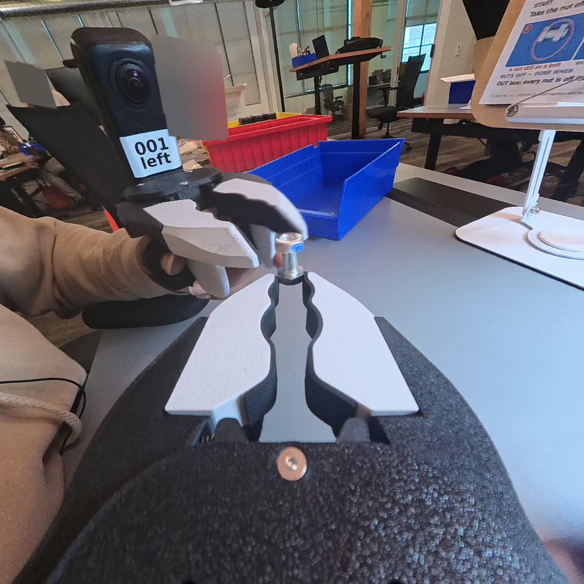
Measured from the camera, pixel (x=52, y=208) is 3.68 m away.
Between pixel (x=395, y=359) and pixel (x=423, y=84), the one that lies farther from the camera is pixel (x=423, y=84).
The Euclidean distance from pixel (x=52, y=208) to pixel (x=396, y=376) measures 5.27 m.
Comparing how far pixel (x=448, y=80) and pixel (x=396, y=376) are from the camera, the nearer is pixel (x=396, y=376).
